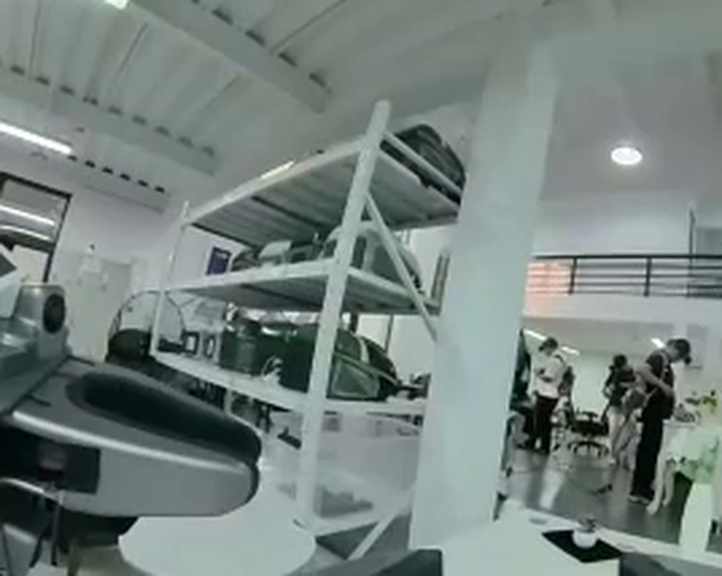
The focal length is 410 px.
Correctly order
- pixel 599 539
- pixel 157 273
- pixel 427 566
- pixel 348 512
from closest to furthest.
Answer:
pixel 427 566 → pixel 599 539 → pixel 348 512 → pixel 157 273

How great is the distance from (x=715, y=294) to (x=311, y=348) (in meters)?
6.241

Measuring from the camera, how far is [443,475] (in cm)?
134.2

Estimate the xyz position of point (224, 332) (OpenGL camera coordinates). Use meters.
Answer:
(-0.718, -0.217, -2.262)

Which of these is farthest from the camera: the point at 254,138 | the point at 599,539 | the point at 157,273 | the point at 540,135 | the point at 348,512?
the point at 157,273

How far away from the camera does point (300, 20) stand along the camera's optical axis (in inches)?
91.42

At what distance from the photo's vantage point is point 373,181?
1.682 metres

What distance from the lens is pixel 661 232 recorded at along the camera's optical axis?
218.87 inches

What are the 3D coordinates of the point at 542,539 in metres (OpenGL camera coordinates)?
(0.426, -0.653, -0.851)

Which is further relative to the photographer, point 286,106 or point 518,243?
point 286,106

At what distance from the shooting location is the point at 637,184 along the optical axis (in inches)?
226.74

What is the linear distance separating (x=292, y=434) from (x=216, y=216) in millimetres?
1437

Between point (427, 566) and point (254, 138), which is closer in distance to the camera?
point (427, 566)

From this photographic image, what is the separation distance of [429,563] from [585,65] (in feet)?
6.887

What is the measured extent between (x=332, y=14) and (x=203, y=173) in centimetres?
270.2

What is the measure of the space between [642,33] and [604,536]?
1.891m

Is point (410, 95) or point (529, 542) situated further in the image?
point (410, 95)

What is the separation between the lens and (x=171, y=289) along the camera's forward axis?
2.713m

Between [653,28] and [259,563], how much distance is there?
2.280m

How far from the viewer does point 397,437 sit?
152.9 cm

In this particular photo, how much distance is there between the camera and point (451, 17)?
1.957m

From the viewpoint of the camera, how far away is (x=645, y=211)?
5.861 meters

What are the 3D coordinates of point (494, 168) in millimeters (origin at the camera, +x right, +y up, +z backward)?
(494, 486, -1553)
